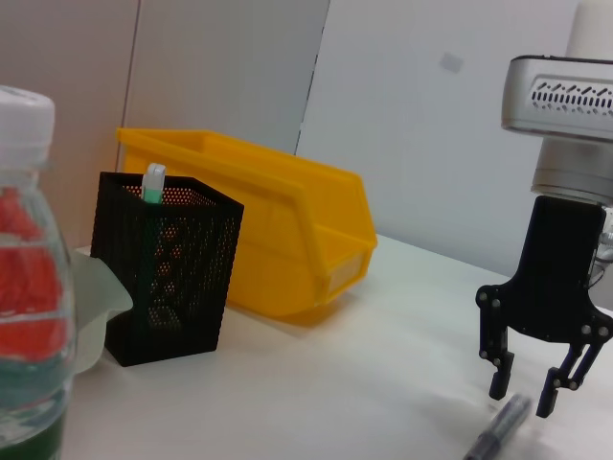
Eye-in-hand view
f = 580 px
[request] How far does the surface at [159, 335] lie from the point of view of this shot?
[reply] Roughly 380 mm
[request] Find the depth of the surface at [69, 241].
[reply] Roughly 536 mm
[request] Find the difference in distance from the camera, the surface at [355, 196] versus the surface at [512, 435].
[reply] Roughly 162 mm
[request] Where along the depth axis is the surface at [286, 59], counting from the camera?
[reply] Roughly 802 mm
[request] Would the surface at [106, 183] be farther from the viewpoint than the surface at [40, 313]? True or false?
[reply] True
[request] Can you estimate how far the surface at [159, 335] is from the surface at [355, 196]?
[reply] Roughly 253 mm
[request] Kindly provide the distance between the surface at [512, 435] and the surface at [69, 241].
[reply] Roughly 402 mm
